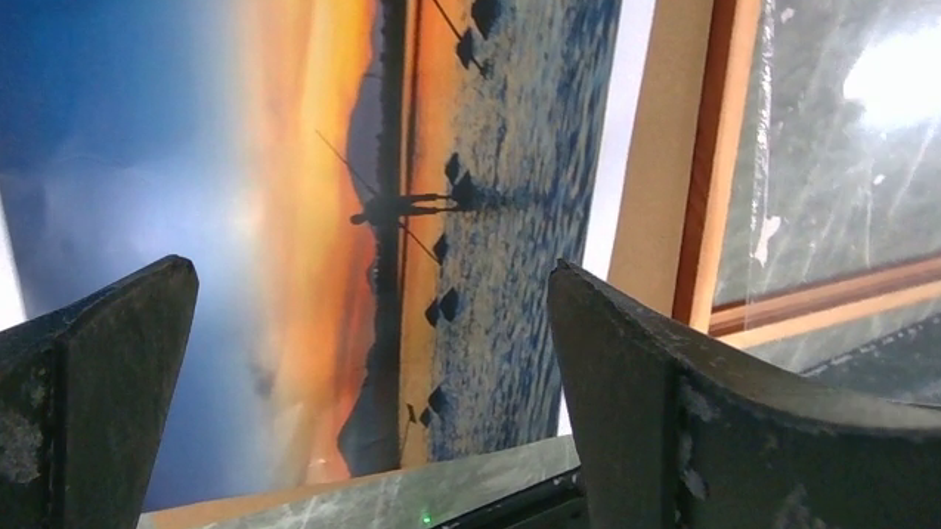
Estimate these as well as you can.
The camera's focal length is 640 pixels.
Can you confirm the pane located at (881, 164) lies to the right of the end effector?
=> Yes
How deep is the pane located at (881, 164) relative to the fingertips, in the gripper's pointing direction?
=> 7 in
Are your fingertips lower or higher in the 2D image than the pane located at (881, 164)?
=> Lower
